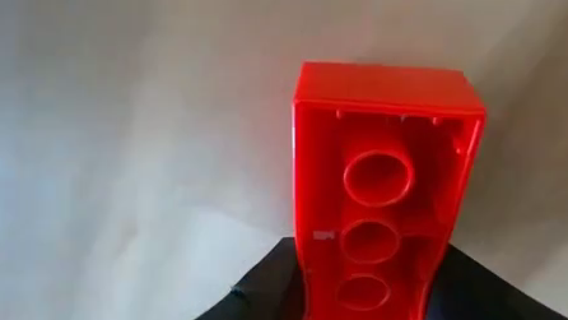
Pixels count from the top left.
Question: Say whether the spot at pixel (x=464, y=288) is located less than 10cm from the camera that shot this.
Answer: yes

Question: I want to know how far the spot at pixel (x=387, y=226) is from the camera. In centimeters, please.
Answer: 7.9

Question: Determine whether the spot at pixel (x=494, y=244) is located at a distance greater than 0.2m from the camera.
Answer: no

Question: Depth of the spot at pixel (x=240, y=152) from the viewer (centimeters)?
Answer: 10.1

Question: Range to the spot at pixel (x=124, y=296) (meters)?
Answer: 0.131

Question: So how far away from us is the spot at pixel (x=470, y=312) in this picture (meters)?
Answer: 0.068

